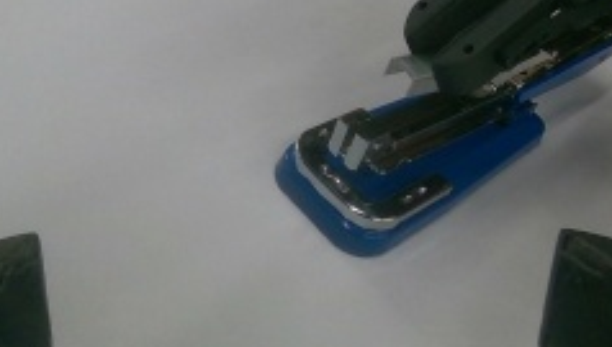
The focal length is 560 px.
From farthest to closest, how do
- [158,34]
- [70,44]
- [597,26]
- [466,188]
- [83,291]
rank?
[597,26], [158,34], [70,44], [466,188], [83,291]

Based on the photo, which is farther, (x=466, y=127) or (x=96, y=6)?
(x=96, y=6)

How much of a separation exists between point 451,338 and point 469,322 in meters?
0.011

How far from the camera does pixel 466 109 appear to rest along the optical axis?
0.242 meters

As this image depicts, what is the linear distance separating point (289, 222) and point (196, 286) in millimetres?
47

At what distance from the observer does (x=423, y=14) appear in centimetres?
20.1

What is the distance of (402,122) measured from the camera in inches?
8.76

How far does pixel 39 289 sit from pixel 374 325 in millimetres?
135

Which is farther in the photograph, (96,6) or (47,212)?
(96,6)

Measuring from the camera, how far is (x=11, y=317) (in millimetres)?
73

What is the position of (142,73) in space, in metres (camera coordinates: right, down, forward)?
(-0.076, -0.046, 0.257)

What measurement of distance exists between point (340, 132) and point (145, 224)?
79 mm

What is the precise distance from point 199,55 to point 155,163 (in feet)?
0.255

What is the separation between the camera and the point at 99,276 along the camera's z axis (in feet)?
0.592

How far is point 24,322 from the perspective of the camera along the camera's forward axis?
0.250ft

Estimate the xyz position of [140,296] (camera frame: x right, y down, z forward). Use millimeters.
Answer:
(-55, 41, 179)

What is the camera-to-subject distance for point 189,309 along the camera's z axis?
0.592 feet

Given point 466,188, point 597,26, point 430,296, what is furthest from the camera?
point 597,26

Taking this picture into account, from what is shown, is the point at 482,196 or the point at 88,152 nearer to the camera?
the point at 88,152

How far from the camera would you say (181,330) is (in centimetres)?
17.5

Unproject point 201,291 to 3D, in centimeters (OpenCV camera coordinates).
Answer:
(-3.6, 4.1, 18.6)

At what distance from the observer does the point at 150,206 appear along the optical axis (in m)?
0.206

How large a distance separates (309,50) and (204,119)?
3.21 inches
